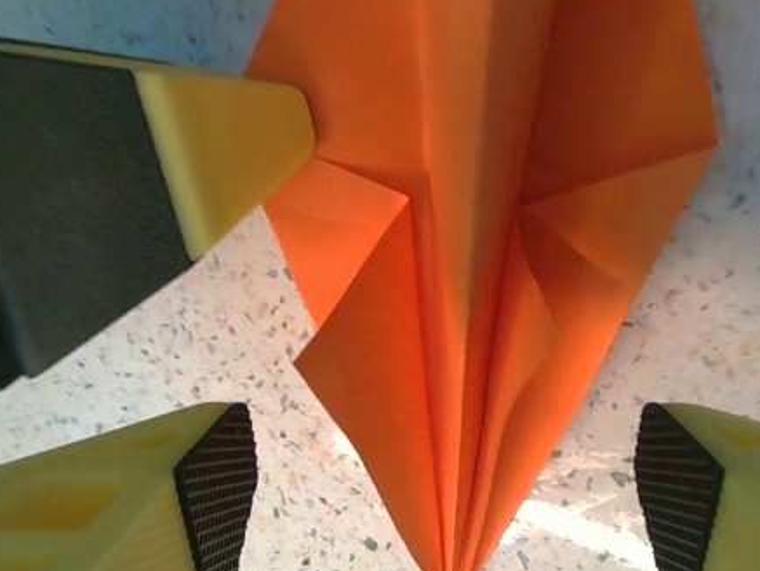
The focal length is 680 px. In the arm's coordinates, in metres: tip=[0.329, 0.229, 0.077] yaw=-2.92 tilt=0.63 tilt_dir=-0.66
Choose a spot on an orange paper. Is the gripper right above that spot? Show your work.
Orange paper: at (559, 33)
Spot straight below the gripper: (554, 353)
Offset right in the picture ≈ 0.003 m
Offset up in the picture ≈ 0.065 m
Picture right, in the arm's axes = (cos(yaw), sin(yaw)) = (cos(-2.92), sin(-2.92)) = (-0.976, -0.220)
Picture up, in the arm's axes = (-sin(yaw), cos(yaw)) = (0.220, -0.976)
Move = offset right × picture right + offset up × picture up = 0.003 × (-0.976, -0.220) + 0.065 × (0.220, -0.976) = (0.011, -0.064) m
Target = tip + move = (0.329, 0.229) + (0.011, -0.064) = (0.340, 0.165) m
Distance to move = √(0.011² + (-0.064)²) = 0.065 m
Lined up (within 0.02 m)? 0.065 ≥ 0.02, so no
